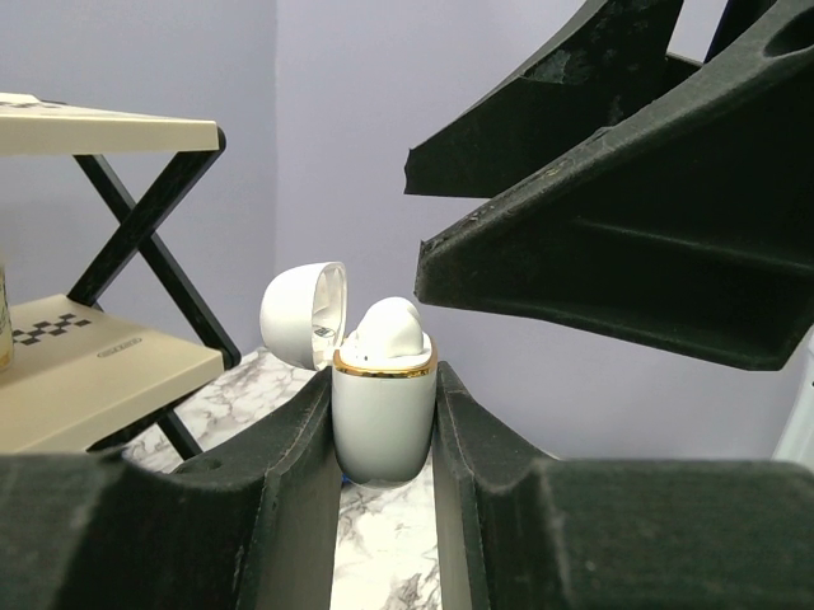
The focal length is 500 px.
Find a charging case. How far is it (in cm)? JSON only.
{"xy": [383, 394], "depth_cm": 9.6}
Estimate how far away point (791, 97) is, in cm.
8.5
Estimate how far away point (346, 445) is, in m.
0.100
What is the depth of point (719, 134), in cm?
9.0
